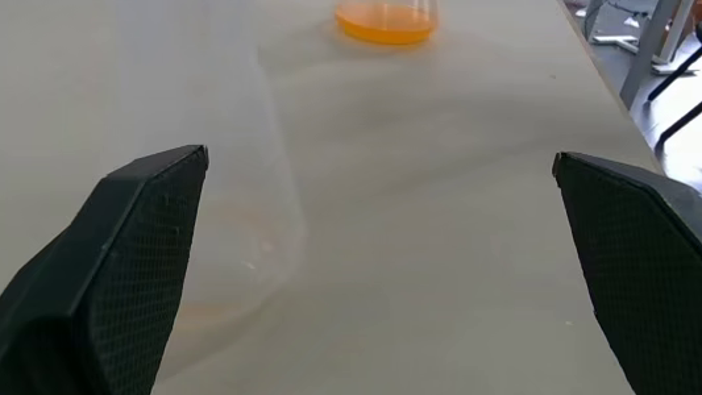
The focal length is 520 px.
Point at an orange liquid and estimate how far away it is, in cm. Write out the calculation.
Pixel: (399, 25)
Edges: (337, 24), (436, 24)
Span in pixels = 436 − 337 = 99 px
Physical span ≈ 8.9 cm
Distance = focal length × physical span ÷ span in pixels = 520 × 8.9 ÷ 99 = 46.7 cm
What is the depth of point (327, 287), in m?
0.210
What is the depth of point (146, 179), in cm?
7.6
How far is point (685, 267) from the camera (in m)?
0.065
